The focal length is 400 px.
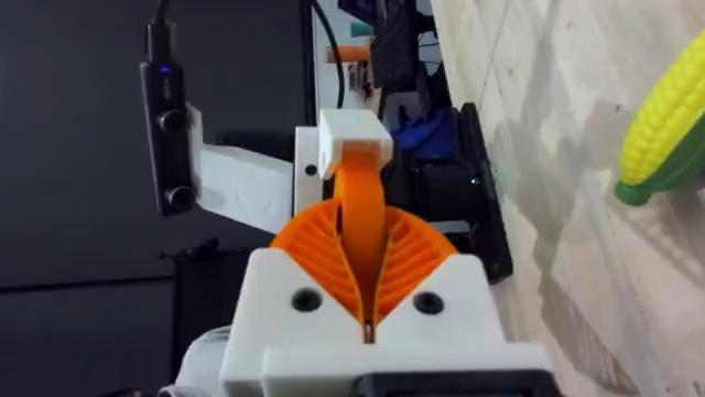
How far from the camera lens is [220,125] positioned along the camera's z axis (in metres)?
2.641

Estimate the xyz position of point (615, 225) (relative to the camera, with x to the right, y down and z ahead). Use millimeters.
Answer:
(154, 20, 240)

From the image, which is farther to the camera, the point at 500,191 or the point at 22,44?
the point at 22,44

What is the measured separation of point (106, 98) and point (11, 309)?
4.269 feet

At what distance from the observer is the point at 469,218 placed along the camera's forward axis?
17.17 inches

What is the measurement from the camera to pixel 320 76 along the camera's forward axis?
2.786 metres

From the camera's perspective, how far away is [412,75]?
0.797 m

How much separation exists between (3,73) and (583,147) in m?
3.301

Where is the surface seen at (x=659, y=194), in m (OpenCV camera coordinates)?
(0.155, 0.001, 0.206)

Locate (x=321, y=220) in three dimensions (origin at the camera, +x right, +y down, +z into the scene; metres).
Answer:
(-0.013, 0.010, 0.150)

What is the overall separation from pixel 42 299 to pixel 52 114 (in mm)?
1101

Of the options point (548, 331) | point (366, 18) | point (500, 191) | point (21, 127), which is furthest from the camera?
point (21, 127)

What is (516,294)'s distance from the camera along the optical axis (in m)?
0.382

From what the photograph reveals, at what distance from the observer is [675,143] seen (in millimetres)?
164

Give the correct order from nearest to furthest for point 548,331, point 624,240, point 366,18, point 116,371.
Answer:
point 624,240 → point 548,331 → point 366,18 → point 116,371

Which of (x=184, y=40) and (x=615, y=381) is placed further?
(x=184, y=40)

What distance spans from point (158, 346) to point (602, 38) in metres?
2.451

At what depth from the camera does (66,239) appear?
232.2cm

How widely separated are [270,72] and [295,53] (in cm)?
22.0

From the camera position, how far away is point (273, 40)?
2775 mm

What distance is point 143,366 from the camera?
83.94 inches

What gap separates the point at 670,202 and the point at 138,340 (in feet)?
8.239
